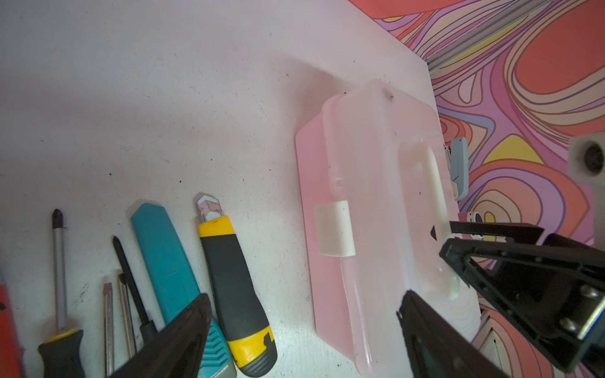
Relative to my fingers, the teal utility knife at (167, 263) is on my left.
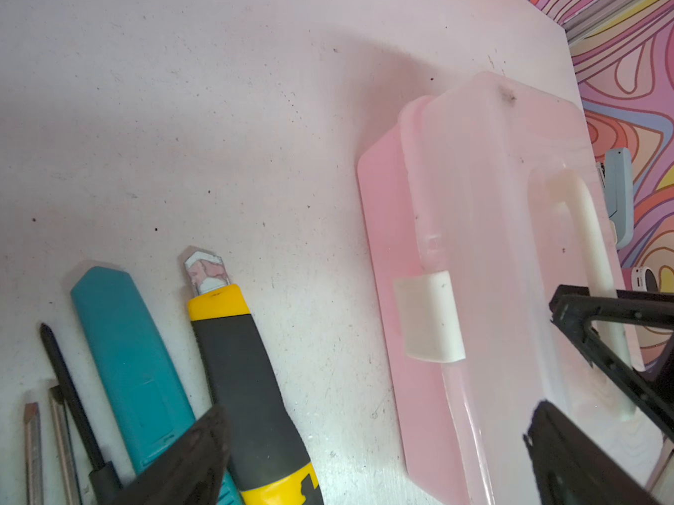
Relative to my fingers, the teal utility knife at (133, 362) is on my left.
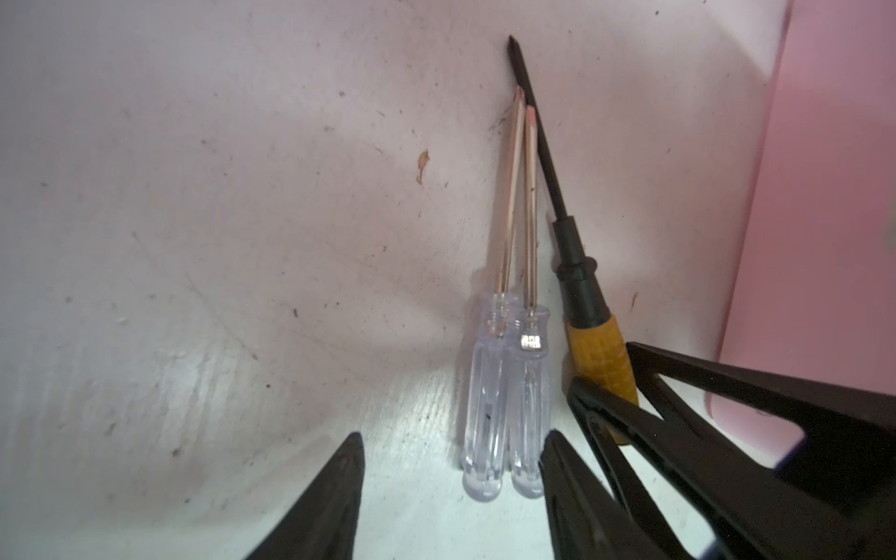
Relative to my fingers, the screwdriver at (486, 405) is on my right.
